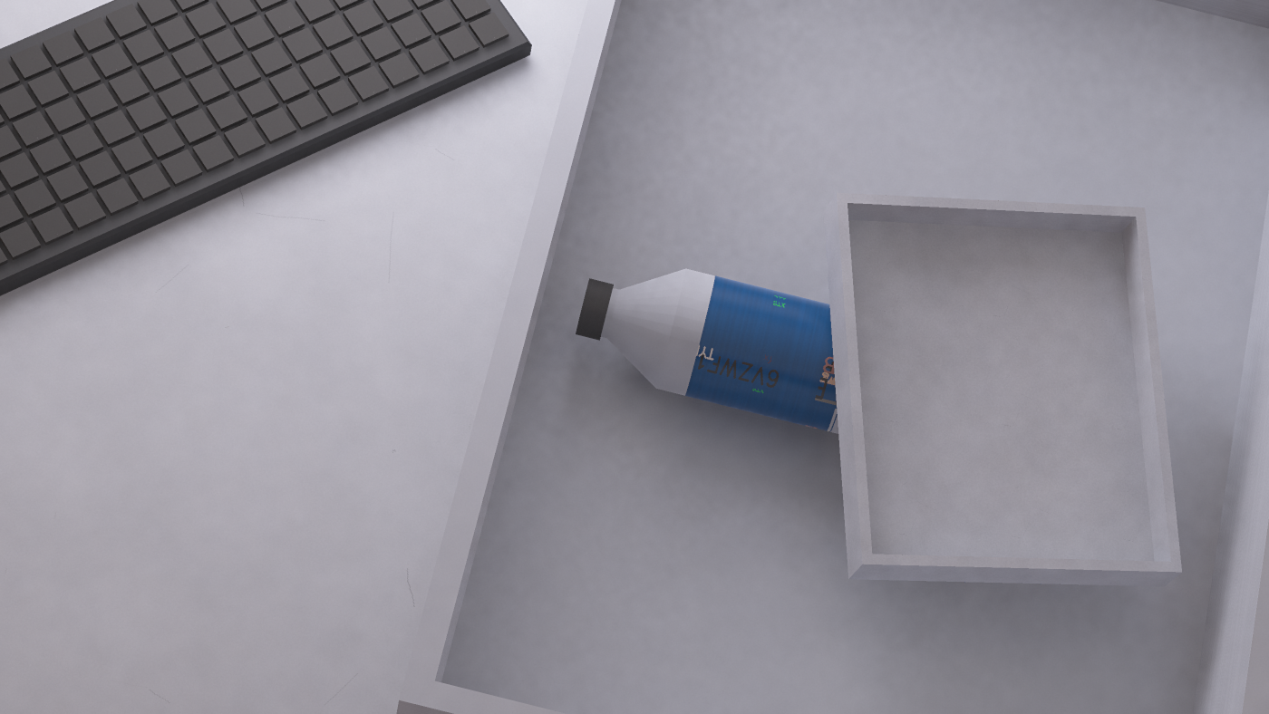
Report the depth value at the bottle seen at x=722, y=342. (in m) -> 1.86 metres
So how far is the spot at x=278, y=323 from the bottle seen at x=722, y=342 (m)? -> 0.23 metres
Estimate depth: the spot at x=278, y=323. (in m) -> 1.90 metres
